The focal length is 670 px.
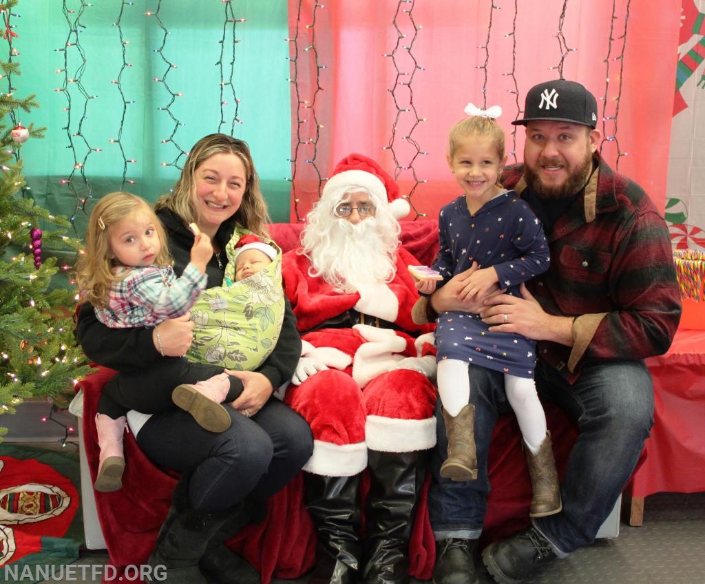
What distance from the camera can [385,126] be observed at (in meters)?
3.18

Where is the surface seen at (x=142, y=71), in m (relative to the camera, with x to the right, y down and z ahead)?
(-0.98, -1.03, 3.11)

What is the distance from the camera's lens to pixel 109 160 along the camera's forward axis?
316cm

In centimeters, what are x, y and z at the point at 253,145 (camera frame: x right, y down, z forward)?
(-47, -70, 318)

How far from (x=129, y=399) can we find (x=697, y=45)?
3.14 m

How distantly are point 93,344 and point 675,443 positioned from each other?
2.08 m

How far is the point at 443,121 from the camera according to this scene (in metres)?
3.18

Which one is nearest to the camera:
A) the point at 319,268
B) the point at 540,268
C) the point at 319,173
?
the point at 540,268

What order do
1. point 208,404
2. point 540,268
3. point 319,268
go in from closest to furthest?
1. point 208,404
2. point 540,268
3. point 319,268

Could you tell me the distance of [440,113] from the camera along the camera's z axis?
3178 mm

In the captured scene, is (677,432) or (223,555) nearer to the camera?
(223,555)

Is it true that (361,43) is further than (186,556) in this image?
Yes

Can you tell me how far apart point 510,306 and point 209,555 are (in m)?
1.22

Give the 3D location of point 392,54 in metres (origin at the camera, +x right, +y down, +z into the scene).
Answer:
(0.19, -1.10, 3.09)

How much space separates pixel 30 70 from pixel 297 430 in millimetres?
2230

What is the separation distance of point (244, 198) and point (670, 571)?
191 centimetres

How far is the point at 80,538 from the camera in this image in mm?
2340

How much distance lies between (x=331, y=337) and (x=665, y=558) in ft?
4.56

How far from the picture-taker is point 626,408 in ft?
6.66

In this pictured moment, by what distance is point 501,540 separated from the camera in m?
2.17

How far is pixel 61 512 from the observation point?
8.18 feet

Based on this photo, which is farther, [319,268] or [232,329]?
[319,268]

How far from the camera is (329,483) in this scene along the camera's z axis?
2.04 meters
